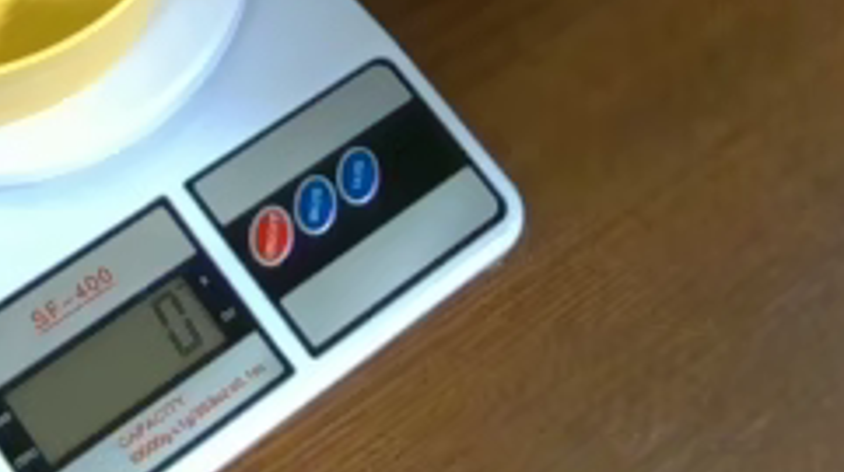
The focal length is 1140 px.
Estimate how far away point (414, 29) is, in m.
0.347
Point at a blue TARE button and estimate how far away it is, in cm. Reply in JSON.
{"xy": [355, 169], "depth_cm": 30.3}
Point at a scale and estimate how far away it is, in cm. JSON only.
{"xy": [145, 256], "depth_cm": 28.7}
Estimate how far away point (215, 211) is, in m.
0.294
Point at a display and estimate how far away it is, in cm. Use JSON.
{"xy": [162, 337], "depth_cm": 28.3}
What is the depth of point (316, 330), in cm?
28.7
